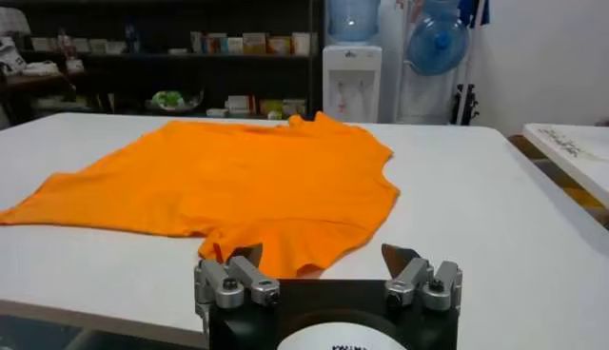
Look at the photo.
The camera sees the shirt at (238, 180) at a depth of 50.9 centimeters.
The depth of pixel (416, 75) exceeds that of pixel (193, 171) by 136.7 centimeters.
Of the pair pixel (460, 139) and pixel (549, 248), the one farther out is pixel (460, 139).
The straight-line distance between the shirt at (238, 180) and pixel (416, 75) is 171.8 centimeters.
The distance between the lens and pixel (72, 249) is 36.6 centimeters.
